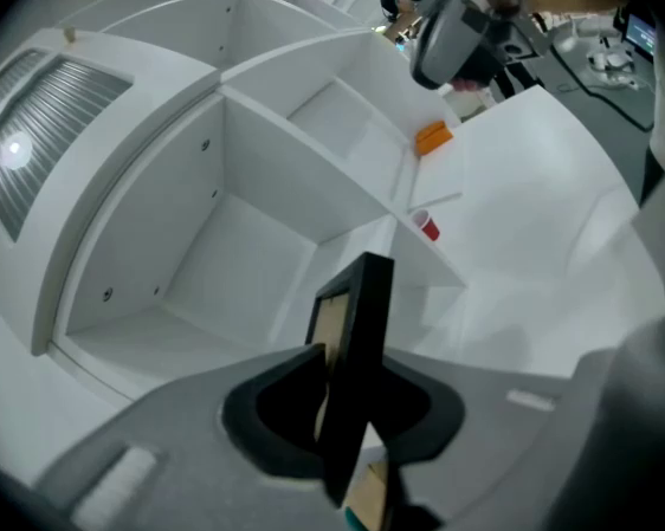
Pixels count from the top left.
(1) how far point (x=366, y=194) from point (x=393, y=370)
In mm, please. Roughly is fine.
Solution: Point (x=366, y=194) and point (x=393, y=370) are 184 mm apart.
(2) Which one is more in the foreground, point (x=471, y=149) or point (x=318, y=233)?
Solution: In the comparison between point (x=471, y=149) and point (x=318, y=233), the closer to the camera is point (x=318, y=233).
(3) Quick one: depth of point (x=393, y=370)? In mm, please. Roughly is fine.
Solution: The z-distance from the camera to point (x=393, y=370) is 74 mm.
